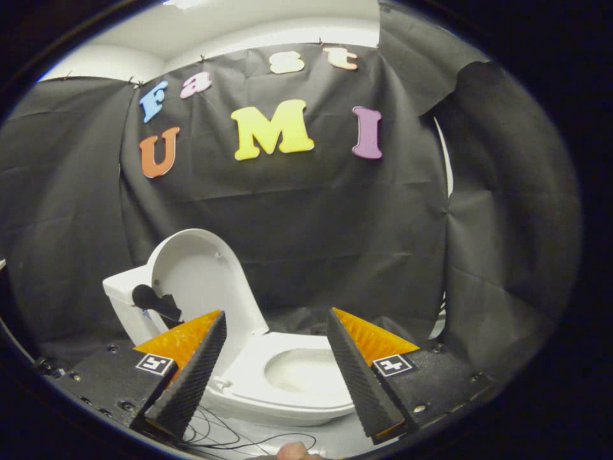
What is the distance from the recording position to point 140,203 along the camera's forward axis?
3.126ft

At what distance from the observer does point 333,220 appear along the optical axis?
3.425 ft

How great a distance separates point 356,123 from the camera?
884 mm

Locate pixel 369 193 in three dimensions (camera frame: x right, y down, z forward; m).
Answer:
(0.322, -0.211, 0.995)

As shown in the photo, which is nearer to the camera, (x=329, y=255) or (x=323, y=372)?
(x=323, y=372)

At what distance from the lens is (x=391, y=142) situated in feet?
2.883

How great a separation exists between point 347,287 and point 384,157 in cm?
83.6

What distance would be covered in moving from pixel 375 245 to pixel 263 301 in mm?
765

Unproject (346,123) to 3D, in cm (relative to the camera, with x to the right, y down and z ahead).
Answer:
(21.7, -60.6, 88.6)

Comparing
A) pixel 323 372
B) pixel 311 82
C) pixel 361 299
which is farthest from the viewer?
pixel 361 299

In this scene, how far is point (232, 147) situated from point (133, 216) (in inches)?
33.03

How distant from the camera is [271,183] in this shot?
0.988m

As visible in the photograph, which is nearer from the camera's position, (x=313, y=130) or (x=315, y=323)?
(x=313, y=130)

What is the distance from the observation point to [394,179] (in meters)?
0.934

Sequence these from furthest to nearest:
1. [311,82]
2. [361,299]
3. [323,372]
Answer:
[361,299] > [311,82] > [323,372]

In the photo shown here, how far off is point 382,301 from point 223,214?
3.531 ft

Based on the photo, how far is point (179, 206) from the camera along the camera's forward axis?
103.1 cm

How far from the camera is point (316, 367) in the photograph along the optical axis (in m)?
0.478

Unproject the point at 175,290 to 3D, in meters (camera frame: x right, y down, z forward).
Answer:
(-0.277, 0.150, 0.359)

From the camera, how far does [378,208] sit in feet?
3.291

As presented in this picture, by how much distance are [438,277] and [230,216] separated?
1.174 metres

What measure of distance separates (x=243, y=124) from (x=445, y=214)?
3.613 ft
